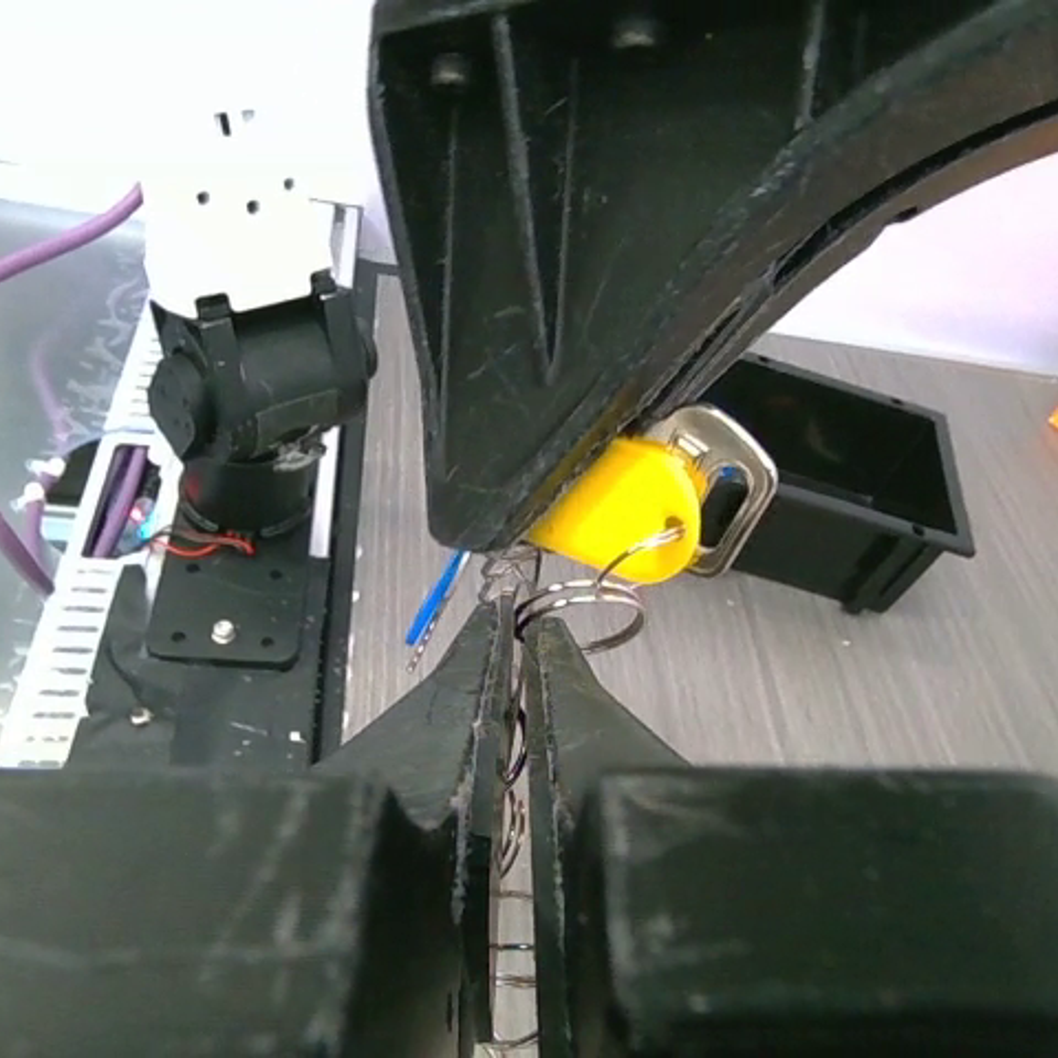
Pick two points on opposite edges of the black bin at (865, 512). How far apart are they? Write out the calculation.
Physical span ≈ 14.5 cm
Opposite edges: (820, 376), (864, 610)
Apparent span = sqrt((864 - 820)^2 + (610 - 376)^2) = 238 px
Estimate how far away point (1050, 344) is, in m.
0.824
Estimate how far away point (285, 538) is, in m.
0.452
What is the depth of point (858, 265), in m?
0.740
